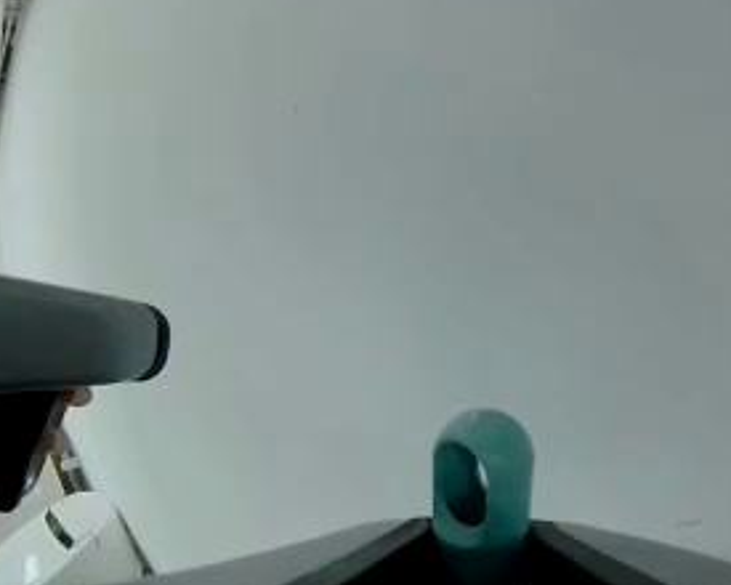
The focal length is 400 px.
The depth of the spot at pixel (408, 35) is 7.9 inches.
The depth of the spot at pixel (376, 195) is 9.2 inches.
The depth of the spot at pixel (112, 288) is 24.7 inches.
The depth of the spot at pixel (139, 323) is 4.7 inches.
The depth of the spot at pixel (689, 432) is 5.2 inches.
